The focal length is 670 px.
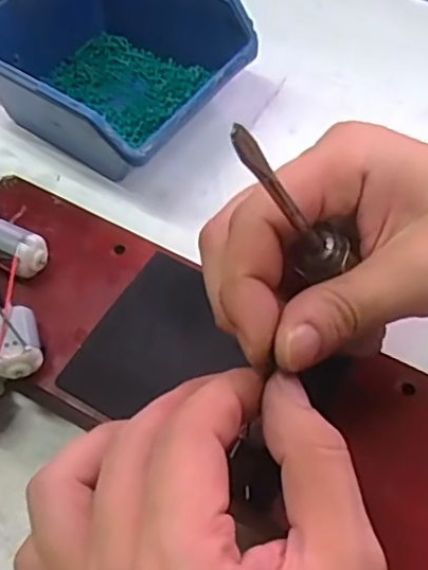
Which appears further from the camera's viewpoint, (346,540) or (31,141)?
(31,141)

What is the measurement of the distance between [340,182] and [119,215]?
16.5cm

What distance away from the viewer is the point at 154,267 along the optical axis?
0.965ft

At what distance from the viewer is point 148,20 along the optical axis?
15.34 inches

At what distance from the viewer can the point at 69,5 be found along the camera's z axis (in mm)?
412

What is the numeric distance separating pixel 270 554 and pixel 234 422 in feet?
0.122

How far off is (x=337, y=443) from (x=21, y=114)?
0.900 feet

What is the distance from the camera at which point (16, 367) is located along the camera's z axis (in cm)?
26.4

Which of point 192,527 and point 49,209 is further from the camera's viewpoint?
point 49,209

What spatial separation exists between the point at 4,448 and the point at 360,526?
0.541ft

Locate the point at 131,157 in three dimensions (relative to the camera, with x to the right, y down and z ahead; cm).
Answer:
(-3.8, -6.0, 31.3)

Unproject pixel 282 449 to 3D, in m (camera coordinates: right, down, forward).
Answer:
(0.020, 0.049, 0.197)

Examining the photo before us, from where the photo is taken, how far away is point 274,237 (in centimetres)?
21.0

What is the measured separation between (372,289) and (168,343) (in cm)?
9.6

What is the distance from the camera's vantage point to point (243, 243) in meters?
0.211

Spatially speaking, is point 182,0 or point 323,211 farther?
point 182,0

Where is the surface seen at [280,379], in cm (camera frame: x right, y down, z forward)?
(2.1, 3.0, 21.0)

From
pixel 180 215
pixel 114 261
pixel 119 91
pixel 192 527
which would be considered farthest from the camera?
pixel 119 91

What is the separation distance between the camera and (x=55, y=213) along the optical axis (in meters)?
0.318

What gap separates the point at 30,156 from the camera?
37.3cm

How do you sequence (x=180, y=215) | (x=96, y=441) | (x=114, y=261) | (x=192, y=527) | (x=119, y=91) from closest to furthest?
1. (x=192, y=527)
2. (x=96, y=441)
3. (x=114, y=261)
4. (x=180, y=215)
5. (x=119, y=91)

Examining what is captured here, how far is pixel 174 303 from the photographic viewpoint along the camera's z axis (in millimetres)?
282

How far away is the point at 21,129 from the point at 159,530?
28.2 centimetres
